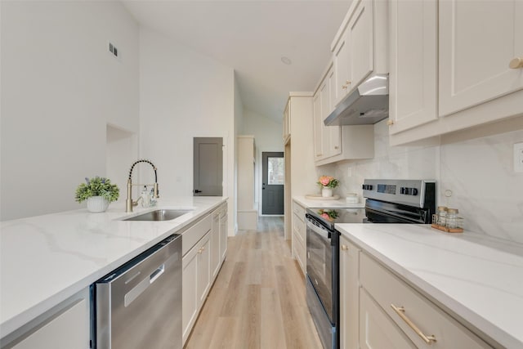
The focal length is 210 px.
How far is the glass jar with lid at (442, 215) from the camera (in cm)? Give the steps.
Edge pixels: (443, 206), (440, 225)
Actual span ≈ 9.5 cm
Span in the image = √((443 − 440)² + (225 − 206)²) = 19 px
Depth = focal length × actual span ÷ span in the image = 210 × 9.5 ÷ 19 = 105.0 cm
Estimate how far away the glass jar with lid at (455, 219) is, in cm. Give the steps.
Edge pixels: (454, 208), (454, 228)
Actual span ≈ 9.5 cm
Span in the image = 228 − 208 = 20 px
Depth = focal length × actual span ÷ span in the image = 210 × 9.5 ÷ 20 = 99.8 cm
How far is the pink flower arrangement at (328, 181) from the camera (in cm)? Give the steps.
Edge pixels: (317, 180), (339, 183)
Actual span ≈ 27.1 cm
Span in the image = √((339 − 317)² + (183 − 180)²) = 22 px
Depth = focal length × actual span ÷ span in the image = 210 × 27.1 ÷ 22 = 258.7 cm
